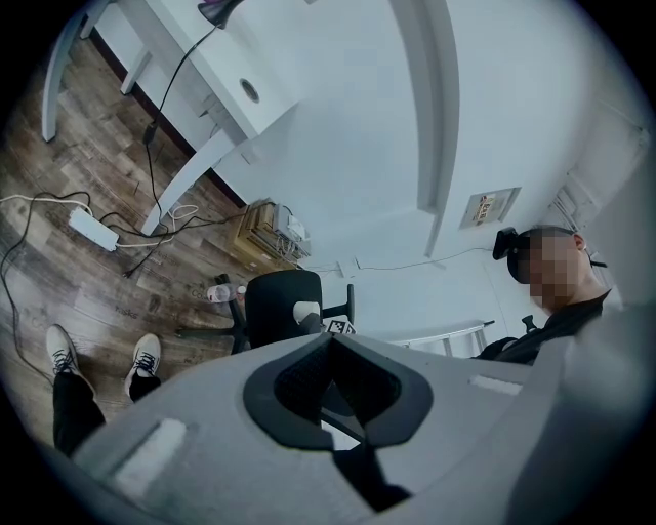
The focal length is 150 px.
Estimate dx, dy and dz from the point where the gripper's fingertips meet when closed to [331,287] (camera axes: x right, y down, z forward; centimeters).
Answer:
(1.2, 30.0, 168.3)

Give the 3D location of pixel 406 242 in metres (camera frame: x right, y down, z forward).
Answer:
(0.746, -0.146, 1.424)

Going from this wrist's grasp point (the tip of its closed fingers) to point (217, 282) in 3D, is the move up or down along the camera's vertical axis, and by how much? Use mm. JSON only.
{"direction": "down", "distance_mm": 92}

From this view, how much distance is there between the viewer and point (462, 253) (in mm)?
1457

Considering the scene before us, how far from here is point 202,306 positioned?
2.177 ft

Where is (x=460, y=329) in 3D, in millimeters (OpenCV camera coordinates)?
(1268, 703, 1160)

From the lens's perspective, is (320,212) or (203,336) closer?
(203,336)

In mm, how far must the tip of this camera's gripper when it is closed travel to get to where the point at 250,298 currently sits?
409

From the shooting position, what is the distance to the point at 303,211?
111.5 cm

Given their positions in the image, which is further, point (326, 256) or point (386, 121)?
point (326, 256)

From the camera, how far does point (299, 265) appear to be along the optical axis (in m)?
1.589

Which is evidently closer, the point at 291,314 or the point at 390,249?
the point at 291,314

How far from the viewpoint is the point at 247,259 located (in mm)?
1004

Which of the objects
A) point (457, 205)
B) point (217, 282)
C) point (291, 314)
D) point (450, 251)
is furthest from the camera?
point (450, 251)

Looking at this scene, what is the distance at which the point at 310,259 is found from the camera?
5.020ft

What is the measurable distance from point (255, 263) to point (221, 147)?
0.894 metres

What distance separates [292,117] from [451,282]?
75.53 inches

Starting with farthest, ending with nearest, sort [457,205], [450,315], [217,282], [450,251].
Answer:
1. [450,251]
2. [450,315]
3. [457,205]
4. [217,282]

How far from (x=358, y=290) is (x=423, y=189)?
46.01 inches

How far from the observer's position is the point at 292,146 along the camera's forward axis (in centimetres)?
71.9

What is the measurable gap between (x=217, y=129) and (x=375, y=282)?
179.1 cm

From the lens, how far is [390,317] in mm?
1453

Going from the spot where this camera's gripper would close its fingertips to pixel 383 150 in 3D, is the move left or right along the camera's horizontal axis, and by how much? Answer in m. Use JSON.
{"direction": "right", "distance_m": 0.293}

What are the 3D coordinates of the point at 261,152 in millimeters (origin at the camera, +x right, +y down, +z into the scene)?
(-378, -586, 727)

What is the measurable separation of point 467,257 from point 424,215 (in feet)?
2.923

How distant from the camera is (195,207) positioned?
27.65 inches

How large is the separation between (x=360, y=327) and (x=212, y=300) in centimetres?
133.3
